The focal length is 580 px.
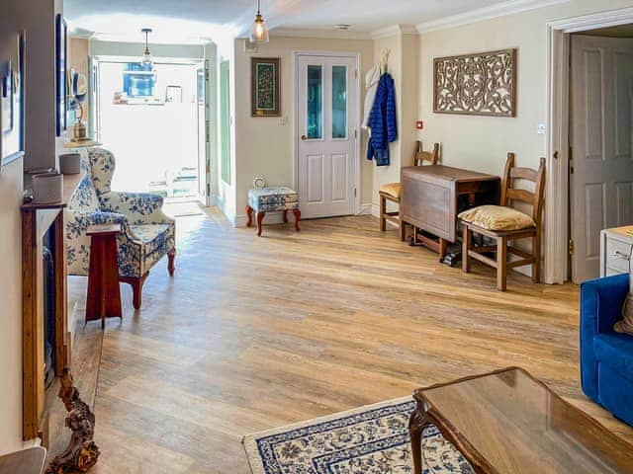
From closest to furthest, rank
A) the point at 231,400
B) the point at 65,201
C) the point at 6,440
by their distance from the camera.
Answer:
1. the point at 6,440
2. the point at 65,201
3. the point at 231,400

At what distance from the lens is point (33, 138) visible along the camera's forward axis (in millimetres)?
2635

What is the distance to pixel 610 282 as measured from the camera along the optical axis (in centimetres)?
265

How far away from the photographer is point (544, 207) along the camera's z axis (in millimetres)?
4664

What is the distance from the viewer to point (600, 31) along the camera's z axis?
446 centimetres

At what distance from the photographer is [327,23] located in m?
6.19

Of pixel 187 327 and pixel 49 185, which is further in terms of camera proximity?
pixel 187 327

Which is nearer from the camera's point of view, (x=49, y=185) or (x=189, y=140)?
(x=49, y=185)

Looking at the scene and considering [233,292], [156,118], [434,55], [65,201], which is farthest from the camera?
[156,118]

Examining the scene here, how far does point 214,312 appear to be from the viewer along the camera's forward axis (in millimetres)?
3998

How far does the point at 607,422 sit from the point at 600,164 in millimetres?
2736

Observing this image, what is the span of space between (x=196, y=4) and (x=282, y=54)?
1.98 meters

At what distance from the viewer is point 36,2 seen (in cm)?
247

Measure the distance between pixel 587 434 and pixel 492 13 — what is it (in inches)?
169

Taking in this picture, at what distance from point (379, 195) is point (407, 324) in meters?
3.18

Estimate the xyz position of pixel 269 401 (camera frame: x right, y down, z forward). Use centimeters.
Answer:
(-23, 79, 276)

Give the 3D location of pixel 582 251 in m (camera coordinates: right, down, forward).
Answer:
(2.18, 0.12, 4.72)

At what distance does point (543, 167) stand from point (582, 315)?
2.14 meters

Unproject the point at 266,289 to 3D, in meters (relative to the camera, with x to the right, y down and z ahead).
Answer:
(-0.39, 0.42, 4.52)

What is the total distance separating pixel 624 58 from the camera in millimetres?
4668

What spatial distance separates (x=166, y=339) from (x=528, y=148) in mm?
3287

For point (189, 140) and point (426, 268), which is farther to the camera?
point (189, 140)

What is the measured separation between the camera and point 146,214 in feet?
15.9
